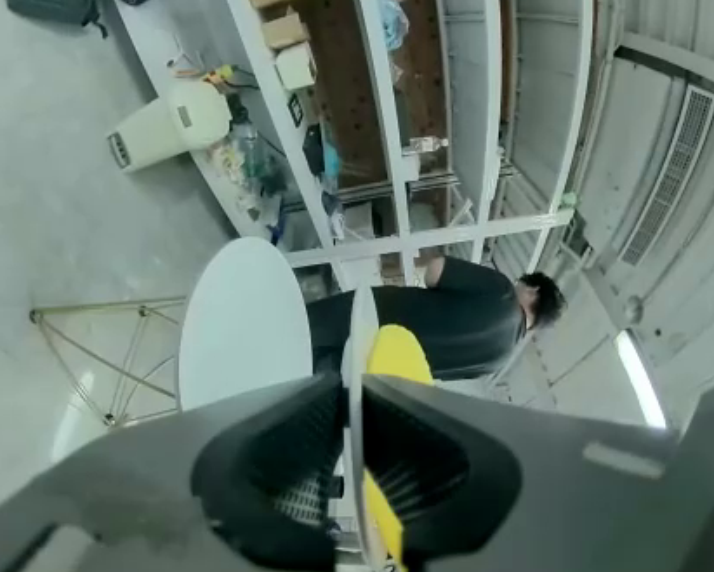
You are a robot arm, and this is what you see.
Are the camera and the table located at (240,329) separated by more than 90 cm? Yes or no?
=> no
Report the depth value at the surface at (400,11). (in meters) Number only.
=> 0.549
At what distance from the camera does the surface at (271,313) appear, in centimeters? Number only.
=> 56.9
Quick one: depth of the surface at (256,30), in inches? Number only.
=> 23.1
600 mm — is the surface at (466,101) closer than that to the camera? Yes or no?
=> no
